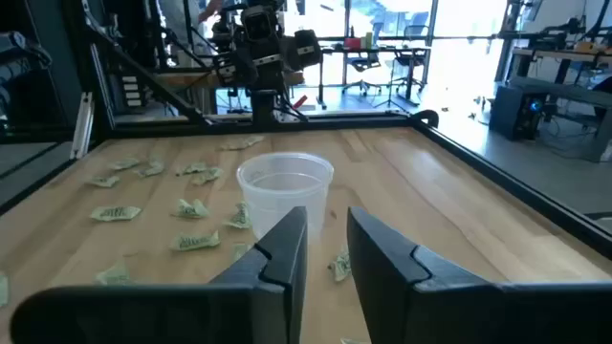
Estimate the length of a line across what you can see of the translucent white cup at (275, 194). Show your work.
True size ~ 8.6 cm
Edge pixels: (243, 197), (327, 191)
Size in pixels = sqrt((327 - 243)**2 + (197 - 191)**2) = 84 px
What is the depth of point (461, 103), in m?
4.252
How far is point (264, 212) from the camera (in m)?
0.315
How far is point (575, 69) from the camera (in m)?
3.323
